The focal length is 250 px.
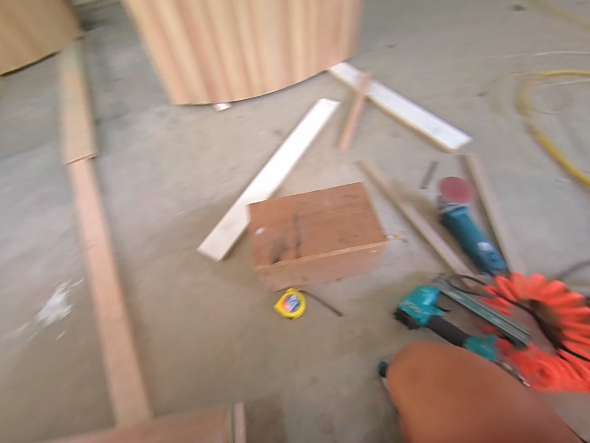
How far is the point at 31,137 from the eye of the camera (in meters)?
1.20

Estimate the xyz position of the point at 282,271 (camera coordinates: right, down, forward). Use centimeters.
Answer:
(-3.0, 11.6, 59.0)

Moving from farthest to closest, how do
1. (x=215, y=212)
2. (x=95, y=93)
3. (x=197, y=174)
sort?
(x=95, y=93), (x=197, y=174), (x=215, y=212)

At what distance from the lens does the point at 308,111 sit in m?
1.16

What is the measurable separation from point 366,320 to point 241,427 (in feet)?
1.20

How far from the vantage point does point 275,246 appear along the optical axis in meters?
0.57

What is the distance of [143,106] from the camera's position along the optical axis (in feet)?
4.22

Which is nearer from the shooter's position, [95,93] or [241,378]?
[241,378]

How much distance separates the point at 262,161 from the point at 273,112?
0.34 m

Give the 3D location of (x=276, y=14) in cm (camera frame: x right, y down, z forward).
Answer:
(-7.7, -85.8, 105.4)

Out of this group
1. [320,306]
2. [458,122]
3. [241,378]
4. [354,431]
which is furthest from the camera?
[458,122]

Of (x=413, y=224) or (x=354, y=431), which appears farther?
(x=413, y=224)

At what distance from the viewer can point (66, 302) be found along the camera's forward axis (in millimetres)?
764

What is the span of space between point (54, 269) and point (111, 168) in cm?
43.5

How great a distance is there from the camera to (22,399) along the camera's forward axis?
616 mm

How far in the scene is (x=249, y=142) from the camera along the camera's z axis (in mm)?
1081

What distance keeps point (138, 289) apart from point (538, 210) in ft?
4.13

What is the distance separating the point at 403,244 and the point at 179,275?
68.8 centimetres

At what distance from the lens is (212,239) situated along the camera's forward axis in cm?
81.4

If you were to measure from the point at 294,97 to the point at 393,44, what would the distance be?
0.69 m

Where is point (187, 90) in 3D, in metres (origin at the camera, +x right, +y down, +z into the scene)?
(-0.500, -0.610, 1.186)

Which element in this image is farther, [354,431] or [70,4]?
[70,4]

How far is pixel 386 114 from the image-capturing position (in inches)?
44.97
